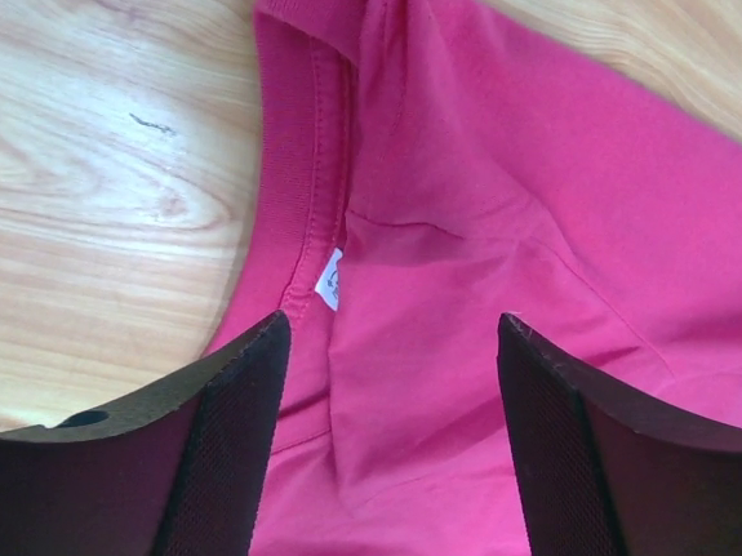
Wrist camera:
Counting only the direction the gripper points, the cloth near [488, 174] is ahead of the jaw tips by 5 centimeters.
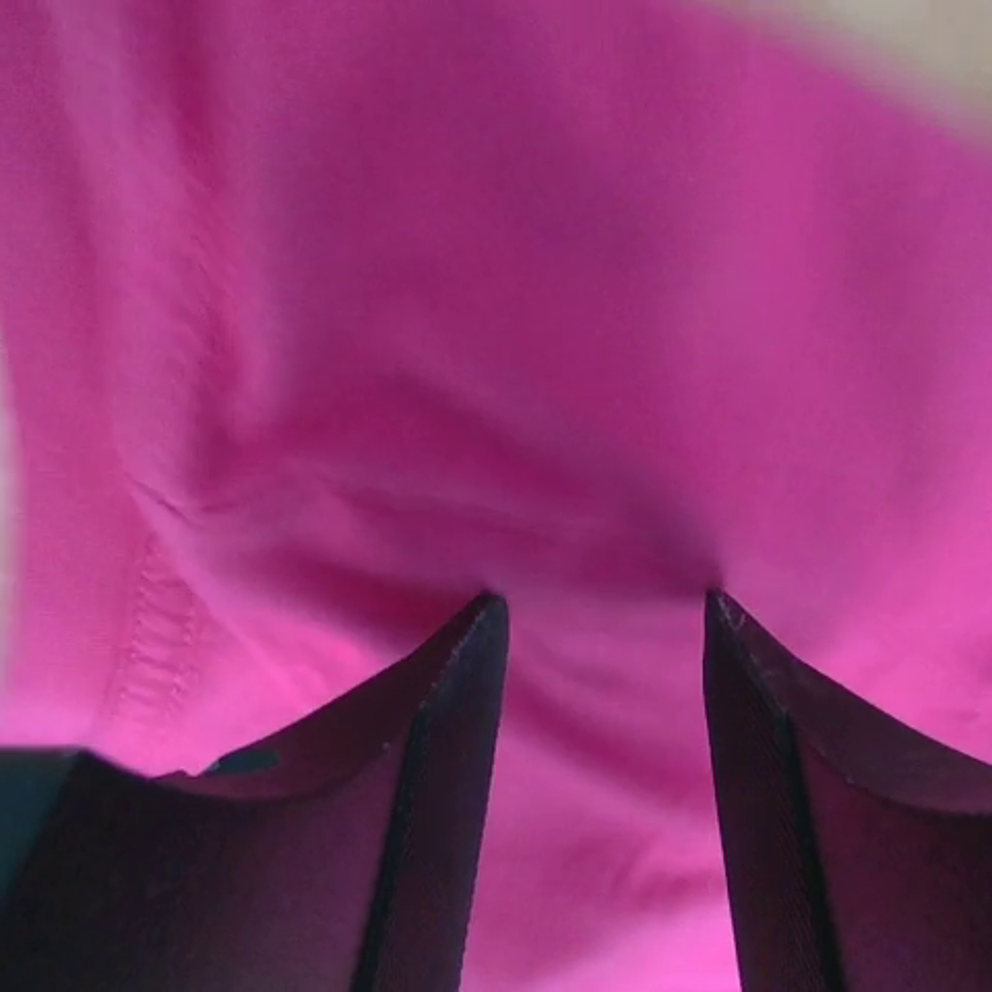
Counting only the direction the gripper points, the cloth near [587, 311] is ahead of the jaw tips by 2 centimeters.
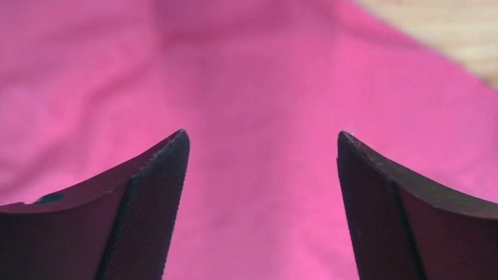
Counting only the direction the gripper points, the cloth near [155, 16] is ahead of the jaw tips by 11 centimeters.
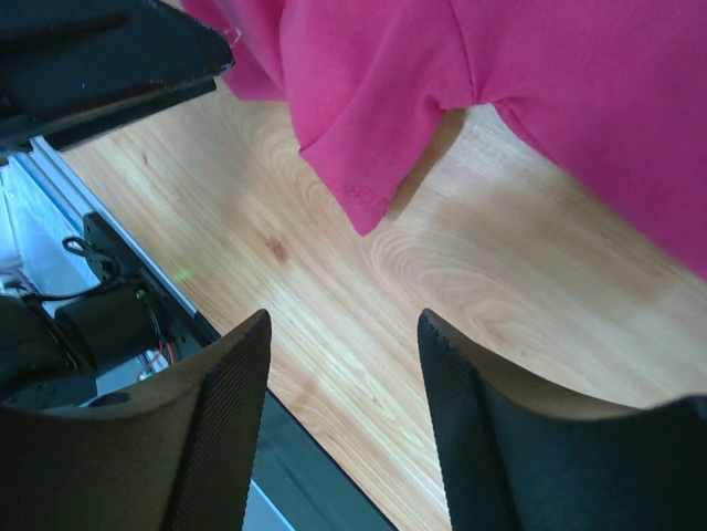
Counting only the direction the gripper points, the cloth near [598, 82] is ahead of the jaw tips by 4 centimeters.
